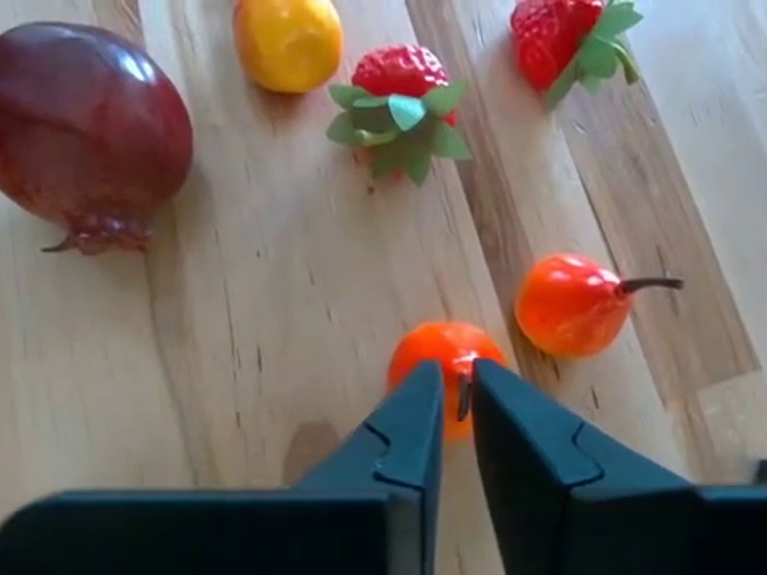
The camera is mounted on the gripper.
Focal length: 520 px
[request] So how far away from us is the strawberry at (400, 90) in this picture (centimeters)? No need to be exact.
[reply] 14 centimeters
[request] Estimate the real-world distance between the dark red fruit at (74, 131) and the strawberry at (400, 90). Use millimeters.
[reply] 80 millimeters
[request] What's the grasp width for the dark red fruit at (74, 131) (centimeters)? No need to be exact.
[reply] 4 centimeters
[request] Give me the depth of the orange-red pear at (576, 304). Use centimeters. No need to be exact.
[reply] 14 centimeters
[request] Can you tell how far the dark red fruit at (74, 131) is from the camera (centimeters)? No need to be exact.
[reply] 11 centimeters
